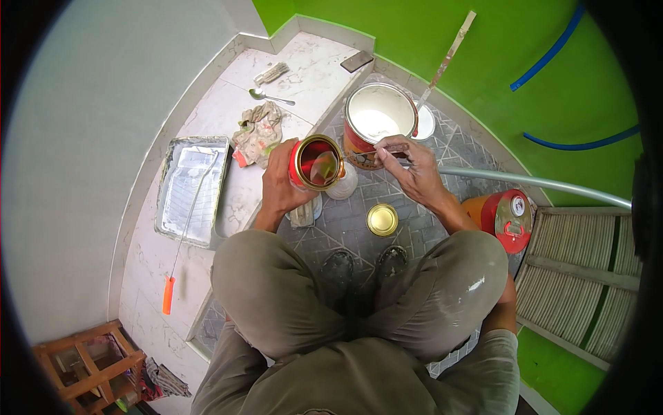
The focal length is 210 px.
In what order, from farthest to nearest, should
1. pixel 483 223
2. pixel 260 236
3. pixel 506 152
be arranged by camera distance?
pixel 506 152
pixel 483 223
pixel 260 236

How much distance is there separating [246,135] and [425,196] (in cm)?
52.4

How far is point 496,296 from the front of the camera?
0.183 metres

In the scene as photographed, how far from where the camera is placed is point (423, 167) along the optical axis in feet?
0.906

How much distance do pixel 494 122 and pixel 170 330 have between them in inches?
59.61

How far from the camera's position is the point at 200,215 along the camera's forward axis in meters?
0.586

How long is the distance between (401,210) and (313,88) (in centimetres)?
49.4

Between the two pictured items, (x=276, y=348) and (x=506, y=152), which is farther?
(x=506, y=152)

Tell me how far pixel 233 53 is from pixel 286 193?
690mm

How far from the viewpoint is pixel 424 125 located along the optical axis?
2.167 feet

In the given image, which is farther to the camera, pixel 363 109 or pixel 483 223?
pixel 363 109

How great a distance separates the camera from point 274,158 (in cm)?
39.9

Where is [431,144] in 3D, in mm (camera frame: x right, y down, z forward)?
(377, -221, 658)

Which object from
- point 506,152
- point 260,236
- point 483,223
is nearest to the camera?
point 260,236

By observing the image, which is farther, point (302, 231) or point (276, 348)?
point (302, 231)

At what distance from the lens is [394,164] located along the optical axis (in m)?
0.298

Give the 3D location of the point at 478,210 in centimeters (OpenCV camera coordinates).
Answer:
(48.2, 0.7, 53.8)

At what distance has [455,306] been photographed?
19.9 centimetres

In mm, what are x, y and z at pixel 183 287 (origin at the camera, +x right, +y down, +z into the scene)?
(-527, 299, 631)

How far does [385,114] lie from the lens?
57.7cm

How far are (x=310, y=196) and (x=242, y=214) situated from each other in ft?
0.944

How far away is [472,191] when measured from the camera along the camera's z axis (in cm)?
63.8

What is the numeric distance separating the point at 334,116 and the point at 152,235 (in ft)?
2.790
